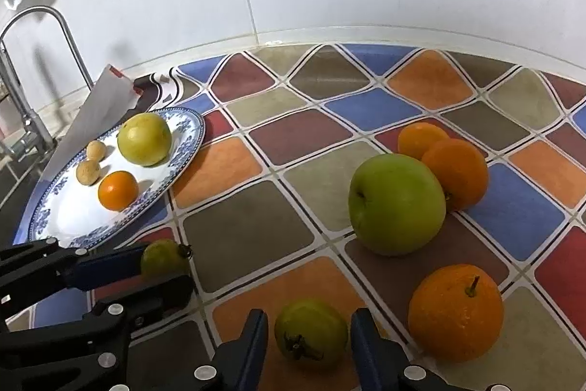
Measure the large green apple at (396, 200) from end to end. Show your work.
True size ≈ 4.7 cm
Edges: (393, 154), (400, 254)
Size in pixels = √((400 - 393)² + (254 - 154)²) = 100 px
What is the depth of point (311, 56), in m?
0.280
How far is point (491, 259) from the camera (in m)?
0.140
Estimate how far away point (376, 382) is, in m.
0.076
